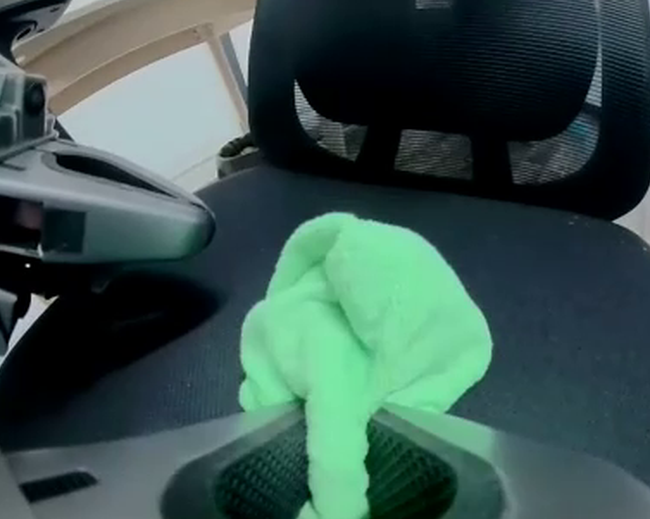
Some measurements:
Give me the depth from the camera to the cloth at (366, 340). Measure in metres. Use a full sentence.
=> Measured from the camera, the cloth at (366, 340) is 0.095 metres away.
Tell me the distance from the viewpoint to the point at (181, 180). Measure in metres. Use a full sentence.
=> The point at (181, 180) appears at a camera distance of 1.293 metres.
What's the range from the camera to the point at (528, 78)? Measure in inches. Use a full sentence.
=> The range from the camera to the point at (528, 78) is 7.0 inches.
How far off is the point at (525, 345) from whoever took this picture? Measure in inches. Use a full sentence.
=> The camera is separated from the point at (525, 345) by 4.3 inches.
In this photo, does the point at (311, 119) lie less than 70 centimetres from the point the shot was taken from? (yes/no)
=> Yes
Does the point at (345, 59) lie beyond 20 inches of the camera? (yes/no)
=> No
